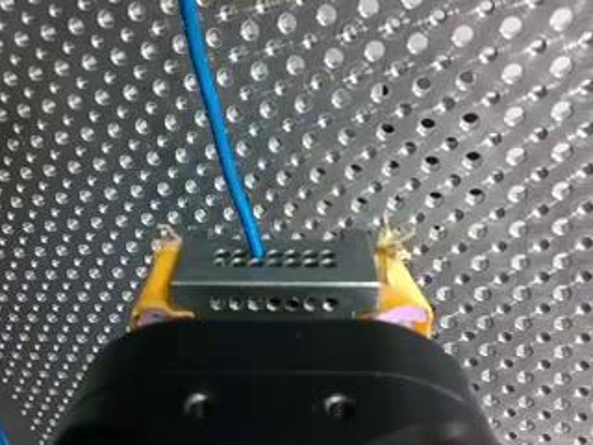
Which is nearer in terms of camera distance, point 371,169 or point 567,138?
point 567,138

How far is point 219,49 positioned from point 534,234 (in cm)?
18.9

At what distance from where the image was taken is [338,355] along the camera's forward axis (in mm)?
80

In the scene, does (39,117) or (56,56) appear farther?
(39,117)

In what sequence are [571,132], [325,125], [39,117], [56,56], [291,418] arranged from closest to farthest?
[291,418]
[571,132]
[325,125]
[56,56]
[39,117]

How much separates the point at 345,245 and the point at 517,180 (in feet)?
0.62

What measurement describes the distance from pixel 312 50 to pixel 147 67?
0.308 ft

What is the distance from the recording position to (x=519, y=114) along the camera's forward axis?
0.872 ft

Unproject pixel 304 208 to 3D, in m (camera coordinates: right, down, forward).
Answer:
(0.005, -0.008, 0.321)

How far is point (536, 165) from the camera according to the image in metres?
0.28

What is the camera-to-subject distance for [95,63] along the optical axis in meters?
0.32

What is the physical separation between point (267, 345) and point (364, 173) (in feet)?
0.74

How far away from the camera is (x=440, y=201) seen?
0.985ft

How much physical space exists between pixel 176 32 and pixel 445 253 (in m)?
0.19

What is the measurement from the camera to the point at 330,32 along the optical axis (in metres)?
0.27

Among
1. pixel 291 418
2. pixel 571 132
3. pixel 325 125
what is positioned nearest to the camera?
pixel 291 418

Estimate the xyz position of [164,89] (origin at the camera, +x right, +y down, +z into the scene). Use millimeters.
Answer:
(-74, -74, 310)

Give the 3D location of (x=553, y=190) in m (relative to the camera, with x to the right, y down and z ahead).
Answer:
(0.125, -0.016, 0.279)

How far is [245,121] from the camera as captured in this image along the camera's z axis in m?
0.30

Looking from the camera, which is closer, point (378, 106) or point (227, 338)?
point (227, 338)

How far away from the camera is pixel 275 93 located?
0.958ft

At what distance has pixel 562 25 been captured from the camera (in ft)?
0.80

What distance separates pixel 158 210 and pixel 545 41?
0.23m
